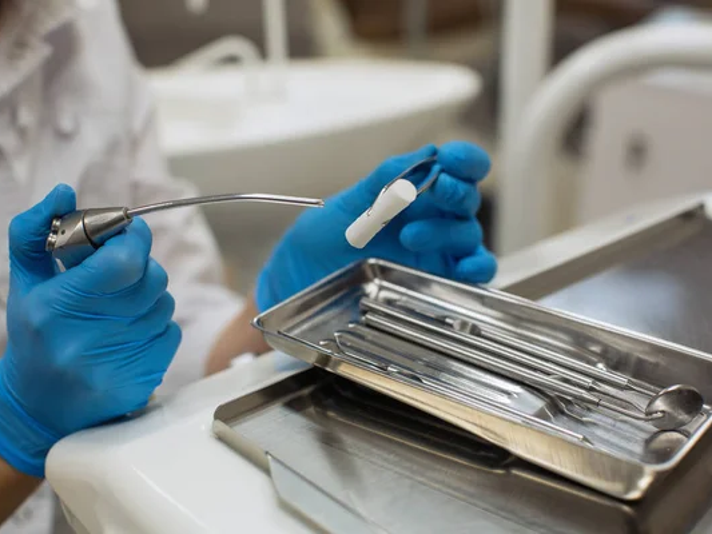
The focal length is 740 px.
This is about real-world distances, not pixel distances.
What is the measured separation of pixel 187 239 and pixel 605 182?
2.45 ft

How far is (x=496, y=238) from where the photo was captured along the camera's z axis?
121 cm

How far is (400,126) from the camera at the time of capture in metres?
1.19

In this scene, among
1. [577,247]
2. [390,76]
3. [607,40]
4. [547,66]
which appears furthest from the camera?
[390,76]

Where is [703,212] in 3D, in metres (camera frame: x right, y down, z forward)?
(0.30, -0.05, 0.64)

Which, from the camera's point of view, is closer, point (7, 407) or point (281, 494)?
point (281, 494)

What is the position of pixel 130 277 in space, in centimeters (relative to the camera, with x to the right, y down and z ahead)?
(-12, 1, 38)

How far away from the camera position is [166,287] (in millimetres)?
419

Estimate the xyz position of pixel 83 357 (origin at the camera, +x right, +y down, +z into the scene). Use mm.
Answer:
(-145, 48, 392)

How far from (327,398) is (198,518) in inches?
4.0

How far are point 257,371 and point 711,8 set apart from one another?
1492mm

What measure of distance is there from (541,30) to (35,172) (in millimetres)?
654

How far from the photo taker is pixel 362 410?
382mm

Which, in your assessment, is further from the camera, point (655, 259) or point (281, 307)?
point (655, 259)

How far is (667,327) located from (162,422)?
312mm

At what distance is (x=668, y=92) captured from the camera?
111cm

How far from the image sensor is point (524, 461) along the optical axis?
0.34 meters

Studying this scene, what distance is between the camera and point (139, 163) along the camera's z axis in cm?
77

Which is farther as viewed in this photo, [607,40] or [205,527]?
[607,40]

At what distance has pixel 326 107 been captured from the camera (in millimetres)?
1333

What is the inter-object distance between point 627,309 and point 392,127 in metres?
0.74

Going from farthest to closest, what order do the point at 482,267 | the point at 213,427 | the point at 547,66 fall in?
the point at 547,66, the point at 482,267, the point at 213,427

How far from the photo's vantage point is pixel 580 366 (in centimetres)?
38
